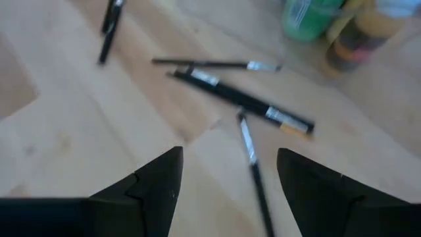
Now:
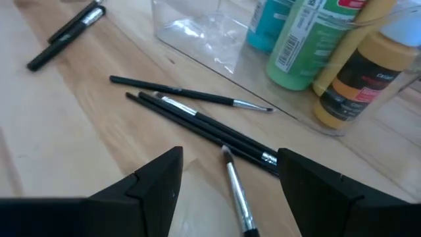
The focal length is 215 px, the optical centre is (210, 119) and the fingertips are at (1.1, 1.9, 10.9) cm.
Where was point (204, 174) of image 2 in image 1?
[225, 129]
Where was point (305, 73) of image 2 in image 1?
[315, 26]
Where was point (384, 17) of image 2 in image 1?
out of view
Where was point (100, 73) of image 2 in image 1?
[144, 54]
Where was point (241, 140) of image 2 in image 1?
[252, 102]
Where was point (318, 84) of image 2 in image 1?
[331, 31]
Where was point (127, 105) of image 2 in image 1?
[168, 83]
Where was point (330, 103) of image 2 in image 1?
[331, 58]
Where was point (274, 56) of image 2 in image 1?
[288, 8]
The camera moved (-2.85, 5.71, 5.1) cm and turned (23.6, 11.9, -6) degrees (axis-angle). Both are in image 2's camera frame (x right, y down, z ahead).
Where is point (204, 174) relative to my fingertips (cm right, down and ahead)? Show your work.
In image 1: (225, 129)
Lens distortion: small
With the camera's turn undone = (225, 129) rotated by (-23.6, -11.9, 6) degrees = (172, 225)
Parallax in y = 225 − 174 = 51 px
Pixels from centre = 225 − 119 = 106 px
Depth = (focal length × move down − pixels from centre × move ahead) ÷ parallax = (215 × 5.71 − 106 × 5.1) ÷ 51 = (1227.65 − 540.6) ÷ 51 = 687.05 ÷ 51 = 13.5 cm
Right of the camera = (x − centre x) × depth ÷ focal length = (204 − 210) × 13.5 ÷ 215 = -0.4 cm
Down from the camera = (y − centre y) × depth ÷ focal length = (174 − 119) × 13.5 ÷ 215 = 3.5 cm
Offset = (right, down, depth) − fingertips = (-0.4, 3.5, 13.5) − (1.1, 1.9, 10.9) = (-1.5, 1.6, 2.6) cm
Between the fingers? no
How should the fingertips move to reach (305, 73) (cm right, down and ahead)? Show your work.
In image 1: (315, 26)
Lens distortion: small
With the camera's turn undone = (315, 26) rotated by (-23.6, -11.9, 6) degrees = (262, 130)
Parallax in y = 130 − 73 = 57 px
Pixels from centre = 130 − 119 = 11 px
Depth = (focal length × move down − pixels from centre × move ahead) ÷ parallax = (215 × 5.71 − 11 × 5.1) ÷ 57 = (1227.65 − 56.1) ÷ 57 = 1171.55 ÷ 57 = 20.6 cm
Right of the camera = (x − centre x) × depth ÷ focal length = (305 − 210) × 20.6 ÷ 215 = 9.1 cm
Down from the camera = (y − centre y) × depth ÷ focal length = (73 − 119) × 20.6 ÷ 215 = -4.4 cm
Offset = (right, down, depth) − fingertips = (9.1, -4.4, 20.6) − (1.1, 1.9, 10.9) = (8.0, -6.3, 9.7) cm
Between the fingers? no
